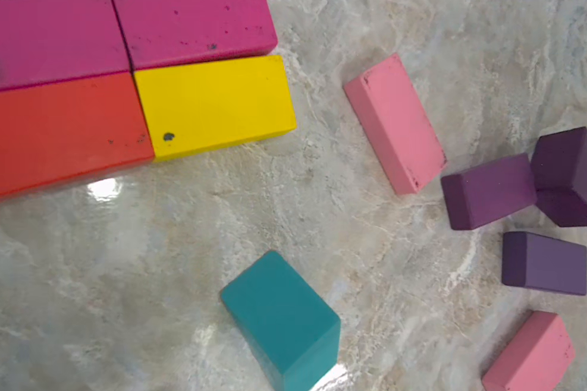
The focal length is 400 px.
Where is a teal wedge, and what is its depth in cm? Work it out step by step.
Pixel: (281, 325)
Edges: (239, 275), (323, 375)
Apparent size = √((323 - 239)² + (375 - 275)²) = 131 px
True size ≈ 5.0 cm
Depth = focal length × true size / apparent size = 400 × 5.0 / 131 = 15.3 cm
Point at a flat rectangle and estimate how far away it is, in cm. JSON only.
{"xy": [95, 35], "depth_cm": 13.7}
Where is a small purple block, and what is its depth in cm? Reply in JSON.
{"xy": [542, 262], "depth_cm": 23.1}
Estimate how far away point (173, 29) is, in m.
0.148
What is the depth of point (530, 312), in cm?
24.6
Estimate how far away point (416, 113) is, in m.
0.198
